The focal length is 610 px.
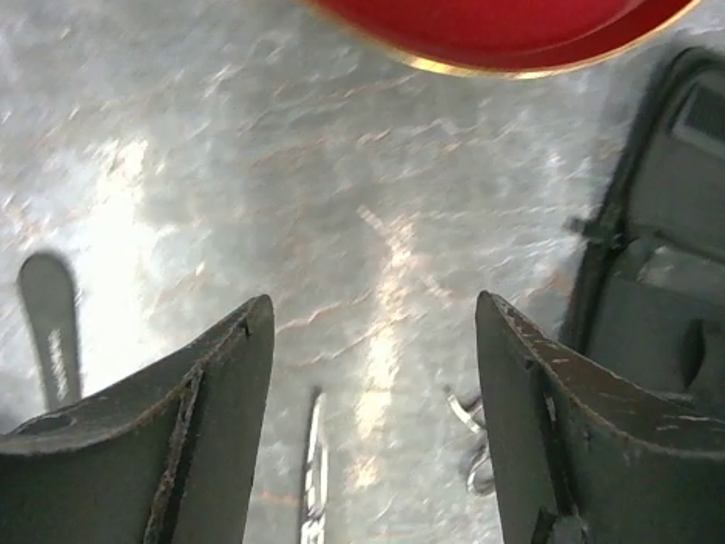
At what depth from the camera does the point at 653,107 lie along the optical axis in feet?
0.968

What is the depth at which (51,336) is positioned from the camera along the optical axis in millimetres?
270

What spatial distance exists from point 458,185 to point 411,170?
0.026 meters

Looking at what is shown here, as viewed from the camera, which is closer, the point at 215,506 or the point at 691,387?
the point at 215,506

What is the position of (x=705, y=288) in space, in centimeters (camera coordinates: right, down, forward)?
(19.0, 0.9, 32.8)

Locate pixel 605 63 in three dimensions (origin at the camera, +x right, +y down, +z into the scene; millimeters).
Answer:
(122, -105, 293)

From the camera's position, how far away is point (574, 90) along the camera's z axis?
0.293 metres

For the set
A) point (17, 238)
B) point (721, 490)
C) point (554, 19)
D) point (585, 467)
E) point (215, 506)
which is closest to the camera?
point (721, 490)

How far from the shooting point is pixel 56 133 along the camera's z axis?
251mm

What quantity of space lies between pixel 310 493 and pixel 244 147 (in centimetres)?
17.8

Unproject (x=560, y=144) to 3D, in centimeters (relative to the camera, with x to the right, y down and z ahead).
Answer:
(10.0, -6.5, 29.9)

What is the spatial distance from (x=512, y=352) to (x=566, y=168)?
8.63 inches

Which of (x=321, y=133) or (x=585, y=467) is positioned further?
(x=321, y=133)

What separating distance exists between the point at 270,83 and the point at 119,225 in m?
0.091

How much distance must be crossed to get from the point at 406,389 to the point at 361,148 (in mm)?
125

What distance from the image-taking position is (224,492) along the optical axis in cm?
10.7

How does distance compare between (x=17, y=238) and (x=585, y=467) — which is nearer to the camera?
(x=585, y=467)

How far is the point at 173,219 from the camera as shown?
269mm

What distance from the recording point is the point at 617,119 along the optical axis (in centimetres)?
30.2

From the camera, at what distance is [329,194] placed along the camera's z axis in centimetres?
28.1

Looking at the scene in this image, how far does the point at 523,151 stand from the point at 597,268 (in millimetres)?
73

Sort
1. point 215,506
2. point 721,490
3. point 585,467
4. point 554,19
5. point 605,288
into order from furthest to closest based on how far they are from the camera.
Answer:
1. point 605,288
2. point 554,19
3. point 215,506
4. point 585,467
5. point 721,490

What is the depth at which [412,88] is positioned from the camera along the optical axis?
27.6 centimetres
